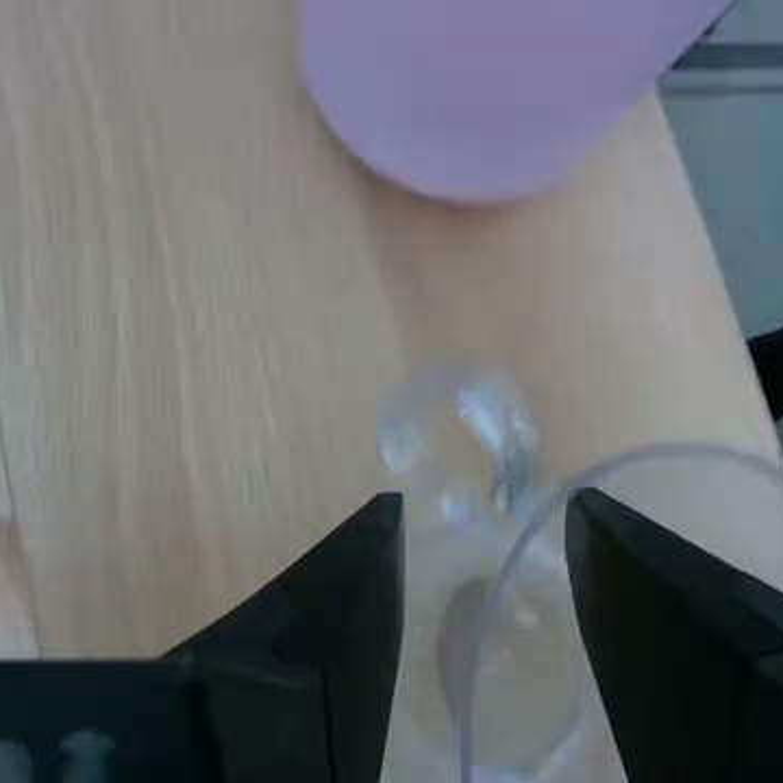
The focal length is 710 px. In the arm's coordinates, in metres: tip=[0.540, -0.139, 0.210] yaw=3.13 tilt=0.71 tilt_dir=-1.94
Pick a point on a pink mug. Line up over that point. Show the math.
Pink mug: pixel (470, 90)
Where the gripper would land: (395, 553)
Offset right in the picture ≈ 0.002 m
Offset up in the picture ≈ 0.085 m
Picture right, in the arm's axes = (cos(yaw), sin(yaw)) = (cos(3.13), sin(3.13)) = (-1.000, 0.012)
Picture up, in the arm's axes = (-sin(yaw), cos(yaw)) = (-0.012, -1.000)
Move = offset right · picture right + offset up · picture up = 0.002 · (-1.000, 0.012) + 0.085 · (-0.012, -1.000) = (-0.003, -0.085) m
Target = tip + move = (0.540, -0.139) + (-0.003, -0.085) = (0.537, -0.224) m
Distance to move = √((-0.003)² + (-0.085)²) = 0.085 m
Lined up before moving (within 0.02 m)? 0.085 ≥ 0.02, so no
